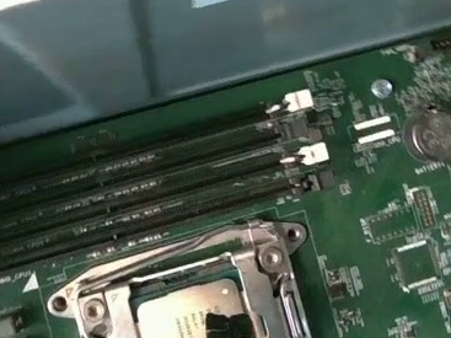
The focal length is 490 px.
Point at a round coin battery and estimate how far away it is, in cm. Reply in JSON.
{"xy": [430, 135], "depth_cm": 19.4}
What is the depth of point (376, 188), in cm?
19.7
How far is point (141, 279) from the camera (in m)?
0.18
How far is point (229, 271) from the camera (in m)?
0.18
